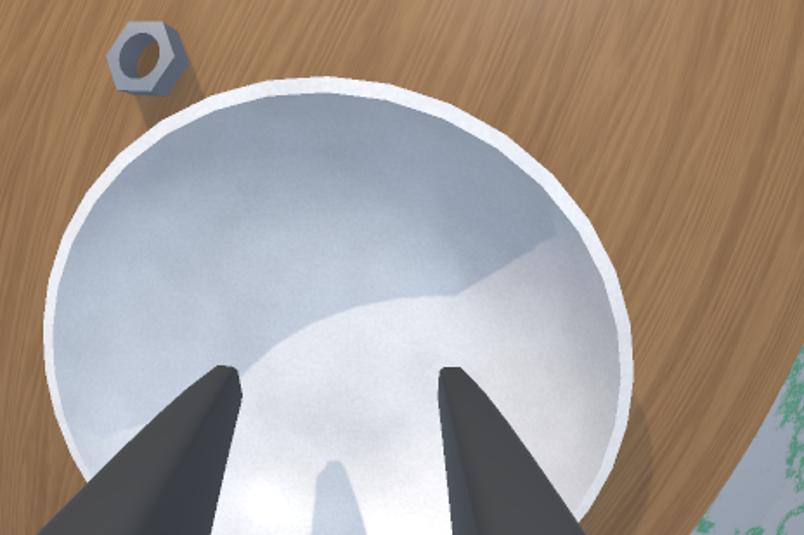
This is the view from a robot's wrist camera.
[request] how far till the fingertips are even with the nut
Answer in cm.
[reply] 4.9 cm.
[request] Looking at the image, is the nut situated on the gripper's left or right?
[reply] Left.
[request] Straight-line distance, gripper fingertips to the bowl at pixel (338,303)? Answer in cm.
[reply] 2.9 cm.
